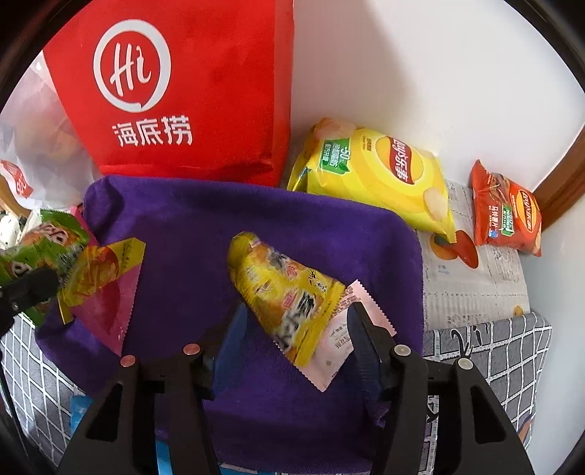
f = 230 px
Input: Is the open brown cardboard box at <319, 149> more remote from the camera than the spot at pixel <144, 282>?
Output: Not in this picture.
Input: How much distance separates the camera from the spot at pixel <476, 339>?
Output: 0.157m.
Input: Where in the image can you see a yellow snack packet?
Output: <285, 292>
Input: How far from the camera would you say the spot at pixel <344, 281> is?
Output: 0.177m.
